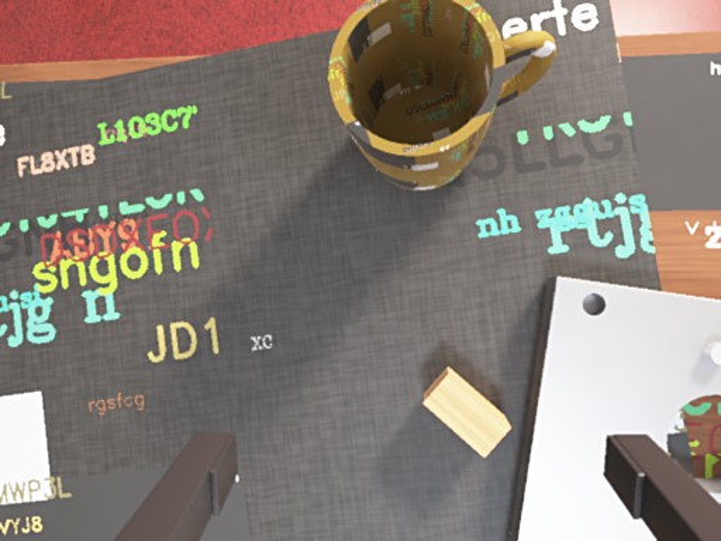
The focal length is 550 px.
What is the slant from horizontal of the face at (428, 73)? approx. 86°
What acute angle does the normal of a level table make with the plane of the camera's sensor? approx. 82°
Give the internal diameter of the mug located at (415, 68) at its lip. approx. 2.5 in
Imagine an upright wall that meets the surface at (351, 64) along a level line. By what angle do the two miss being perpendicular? approx. 89°
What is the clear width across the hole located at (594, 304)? approx. 0.5 in
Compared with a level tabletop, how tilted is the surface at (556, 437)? approx. 0°
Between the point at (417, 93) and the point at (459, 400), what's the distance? approx. 6.7 in
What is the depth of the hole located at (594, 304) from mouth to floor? approx. 0.5 in
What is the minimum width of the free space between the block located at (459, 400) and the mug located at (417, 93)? approx. 3.9 in
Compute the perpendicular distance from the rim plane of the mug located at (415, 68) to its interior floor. approx. 3.5 in
